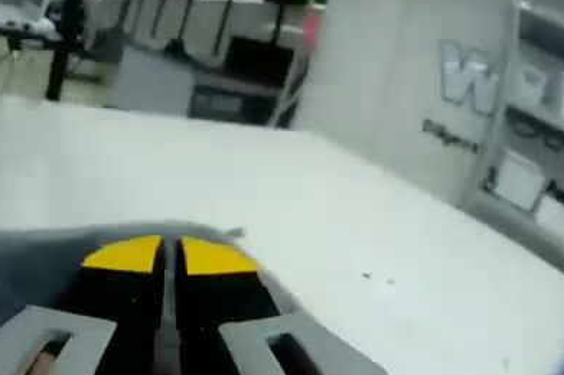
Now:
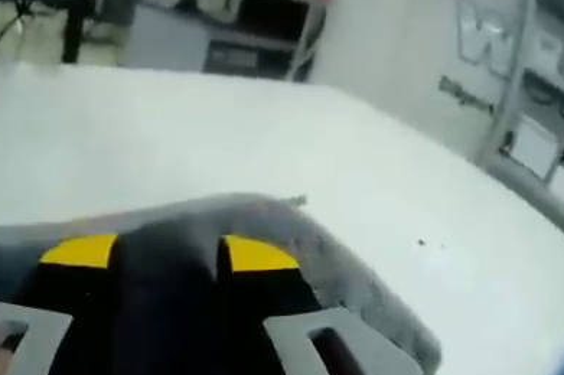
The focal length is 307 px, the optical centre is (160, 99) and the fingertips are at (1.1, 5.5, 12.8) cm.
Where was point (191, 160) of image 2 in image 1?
[162, 196]
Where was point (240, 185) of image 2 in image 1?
[196, 217]
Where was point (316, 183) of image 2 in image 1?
[269, 221]
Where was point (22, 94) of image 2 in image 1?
[9, 125]
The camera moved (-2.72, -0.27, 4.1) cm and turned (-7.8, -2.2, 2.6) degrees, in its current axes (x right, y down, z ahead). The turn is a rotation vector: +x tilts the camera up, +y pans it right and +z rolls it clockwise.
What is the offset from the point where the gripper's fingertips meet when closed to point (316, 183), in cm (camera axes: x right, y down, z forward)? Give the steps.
Match in image 1: (269, 221)
Lens distortion: too large to triangulate
Estimated depth ≈ 27.6 cm
Right of the camera ≈ 15.9 cm
Down from the camera ≈ 8.7 cm
From the fingertips = (right, down, depth) - fingertips = (15.9, 8.7, 27.6) - (1.1, 5.5, 12.8) = (14.8, 3.2, 14.8) cm
Between the fingers? no
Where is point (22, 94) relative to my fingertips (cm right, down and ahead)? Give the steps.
Match in image 1: (9, 125)
Lens distortion: too large to triangulate
Estimated depth ≈ 32.3 cm
Right of the camera ≈ -15.7 cm
Down from the camera ≈ -0.5 cm
From the fingertips = (right, down, depth) - fingertips = (-15.7, -0.5, 32.3) - (1.1, 5.5, 12.8) = (-16.8, -6.0, 19.5) cm
Between the fingers? no
